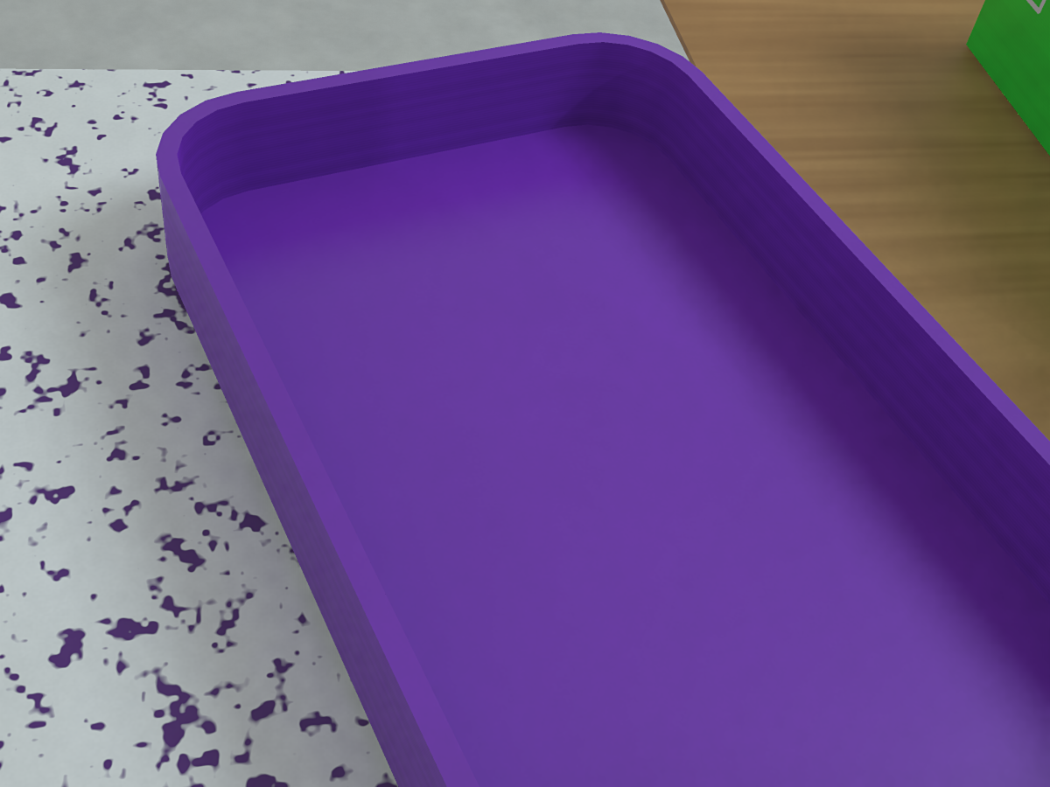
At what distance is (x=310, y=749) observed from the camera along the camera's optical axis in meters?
0.201

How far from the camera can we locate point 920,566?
0.234 metres

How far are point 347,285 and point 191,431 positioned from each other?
4.7cm

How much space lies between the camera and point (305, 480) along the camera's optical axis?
0.201 metres

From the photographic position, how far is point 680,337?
26.8 centimetres

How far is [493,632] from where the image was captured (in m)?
0.214

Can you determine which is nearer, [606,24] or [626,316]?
[626,316]

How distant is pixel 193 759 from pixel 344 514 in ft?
0.147

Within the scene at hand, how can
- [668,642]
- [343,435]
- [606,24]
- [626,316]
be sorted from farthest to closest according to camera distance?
[606,24] → [626,316] → [343,435] → [668,642]

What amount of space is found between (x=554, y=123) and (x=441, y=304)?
0.070 m

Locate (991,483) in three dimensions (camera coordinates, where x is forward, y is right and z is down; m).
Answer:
(0.237, 0.087, 0.017)

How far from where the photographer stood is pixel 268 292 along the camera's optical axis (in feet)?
0.858

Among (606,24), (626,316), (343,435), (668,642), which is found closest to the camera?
(668,642)

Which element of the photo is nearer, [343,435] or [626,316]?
[343,435]

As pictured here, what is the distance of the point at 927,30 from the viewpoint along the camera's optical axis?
37.2 centimetres

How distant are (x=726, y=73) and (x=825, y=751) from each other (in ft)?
0.652

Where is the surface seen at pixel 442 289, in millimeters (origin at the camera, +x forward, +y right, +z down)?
(269, -17, -22)

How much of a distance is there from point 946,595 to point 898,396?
0.044m

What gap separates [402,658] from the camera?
182mm

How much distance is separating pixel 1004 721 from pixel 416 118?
0.574 feet

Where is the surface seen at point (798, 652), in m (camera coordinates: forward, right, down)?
(0.218, 0.047, 0.045)

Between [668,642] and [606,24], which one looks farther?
[606,24]

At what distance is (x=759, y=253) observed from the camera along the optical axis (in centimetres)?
28.5
